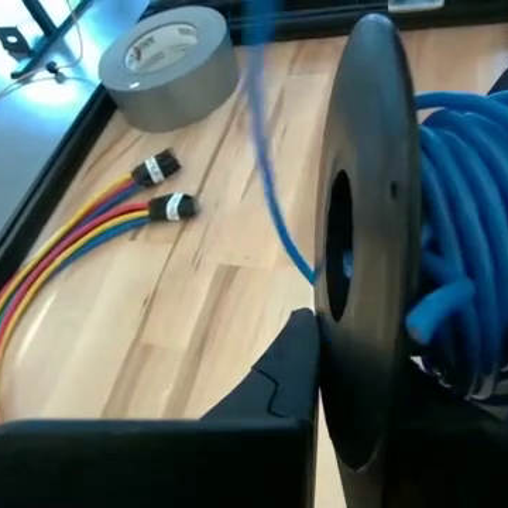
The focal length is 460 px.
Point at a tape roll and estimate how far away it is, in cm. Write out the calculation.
Location: (168, 72)
Edges: (109, 90), (232, 49)
Span in pixels = sqrt((232 - 109)**2 + (90 - 49)**2) = 130 px
Physical span ~ 12.4 cm
Depth = focal length * physical span / span in pixels = 460 * 12.4 / 130 = 43.9 cm
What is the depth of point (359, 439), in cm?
7.2
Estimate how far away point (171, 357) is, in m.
0.31
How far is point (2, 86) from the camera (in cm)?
243.2
